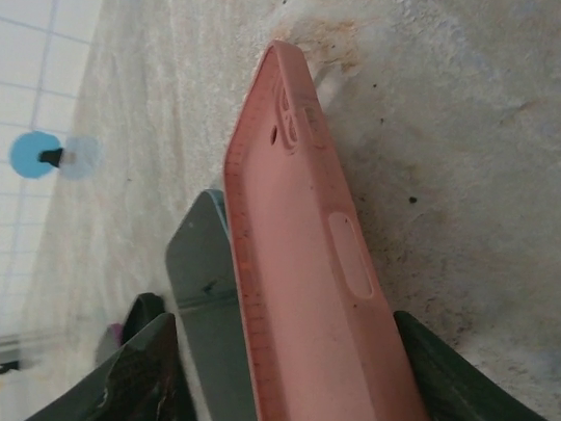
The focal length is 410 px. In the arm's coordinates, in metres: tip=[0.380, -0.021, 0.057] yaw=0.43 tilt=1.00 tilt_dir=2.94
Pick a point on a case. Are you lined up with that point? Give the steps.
Case: pixel (204, 290)
Where the gripper would land if it went straight down: (330, 324)
Gap right in the image ≈ -0.108 m
Gap up in the image ≈ -0.010 m (measured in the arm's xy plane; from this camera angle, the point appears above the landing spot)
Image right, in the arm's axes = (cos(yaw), sin(yaw)) = (cos(0.43), sin(0.43)) = (0.909, 0.417)
Image up, in the arm's axes = (-sin(yaw), cos(yaw)) = (-0.417, 0.909)
Move = gap right × image right + gap up × image up = -0.108 × (0.909, 0.417) + (-0.010) × (-0.417, 0.909) = (-0.094, -0.054) m
Goal = tip + move = (0.380, -0.021) + (-0.094, -0.054) = (0.286, -0.075) m
Length of the move = √((-0.094)² + (-0.054)²) = 0.108 m
Lined up (within 0.02 m)? 0.108 ≥ 0.02, so no
